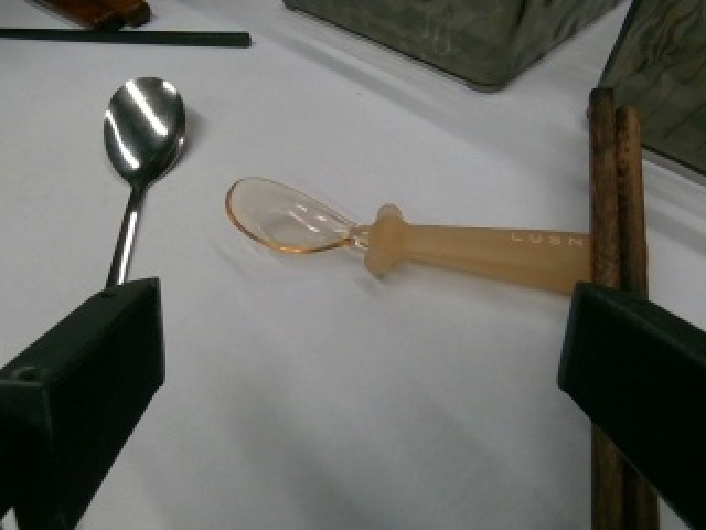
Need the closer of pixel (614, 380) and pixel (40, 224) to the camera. Pixel (614, 380) is nearer.
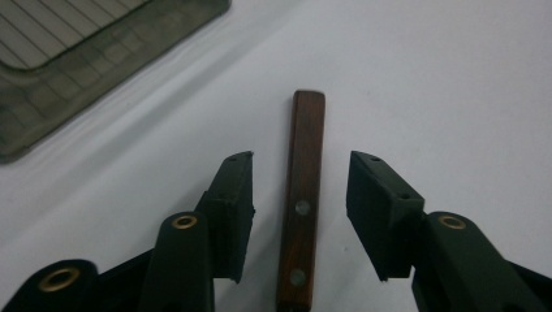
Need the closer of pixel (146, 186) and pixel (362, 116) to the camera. Pixel (146, 186) is nearer.
